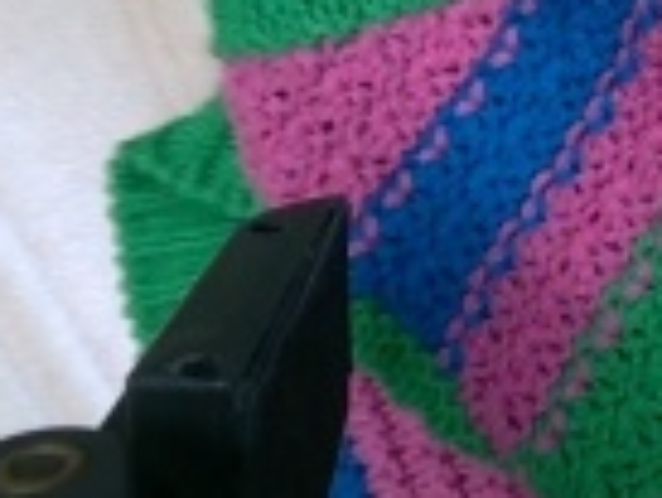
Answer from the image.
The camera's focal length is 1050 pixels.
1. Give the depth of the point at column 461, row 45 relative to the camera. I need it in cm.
Roughly 10.9cm.
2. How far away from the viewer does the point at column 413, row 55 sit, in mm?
Roughly 112mm.
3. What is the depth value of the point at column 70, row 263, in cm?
Roughly 15.3cm.
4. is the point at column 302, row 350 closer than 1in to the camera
No.
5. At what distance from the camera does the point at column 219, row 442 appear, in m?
Roughly 0.069m.
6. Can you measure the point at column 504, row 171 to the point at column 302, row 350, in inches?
Roughly 1.3in.
